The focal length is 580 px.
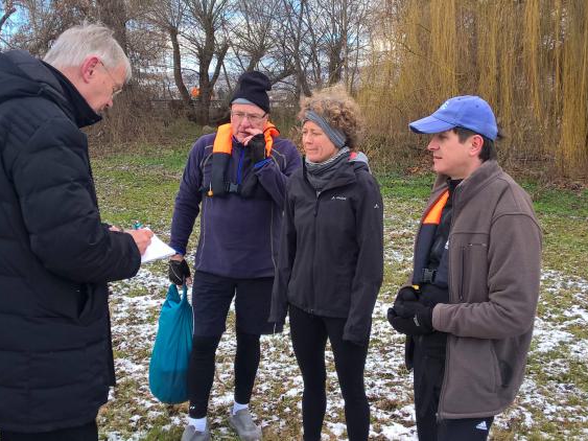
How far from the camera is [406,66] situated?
13462 millimetres

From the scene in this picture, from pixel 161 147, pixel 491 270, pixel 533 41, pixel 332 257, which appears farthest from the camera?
pixel 161 147

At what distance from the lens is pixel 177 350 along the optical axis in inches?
123

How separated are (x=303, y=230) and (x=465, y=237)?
89 cm

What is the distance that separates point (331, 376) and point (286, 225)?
162cm

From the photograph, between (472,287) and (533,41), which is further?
(533,41)

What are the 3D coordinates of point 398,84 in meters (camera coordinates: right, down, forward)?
(2.47, -3.23, 13.77)

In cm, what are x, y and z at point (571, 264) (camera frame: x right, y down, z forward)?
(327, 52, 694)

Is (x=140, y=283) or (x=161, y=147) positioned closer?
(x=140, y=283)

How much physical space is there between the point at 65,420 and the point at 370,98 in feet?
43.9

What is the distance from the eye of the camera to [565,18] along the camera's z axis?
35.0ft

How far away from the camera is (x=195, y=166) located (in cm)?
316

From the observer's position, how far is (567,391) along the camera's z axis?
3.83m

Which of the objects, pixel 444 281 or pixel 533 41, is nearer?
pixel 444 281

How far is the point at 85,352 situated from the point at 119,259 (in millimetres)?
308

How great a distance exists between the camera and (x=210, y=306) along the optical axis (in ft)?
9.98

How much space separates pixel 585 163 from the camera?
1152 cm

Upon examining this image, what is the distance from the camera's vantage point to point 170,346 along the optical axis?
10.2 ft

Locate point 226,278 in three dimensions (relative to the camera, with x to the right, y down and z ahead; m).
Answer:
(-0.36, 0.31, 3.02)

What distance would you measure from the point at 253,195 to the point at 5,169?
60.2 inches

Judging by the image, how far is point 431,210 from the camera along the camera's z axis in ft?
7.39

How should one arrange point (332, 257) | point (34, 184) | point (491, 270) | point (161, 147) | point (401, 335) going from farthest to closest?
point (161, 147) → point (401, 335) → point (332, 257) → point (491, 270) → point (34, 184)

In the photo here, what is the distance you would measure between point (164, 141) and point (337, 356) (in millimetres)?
20795
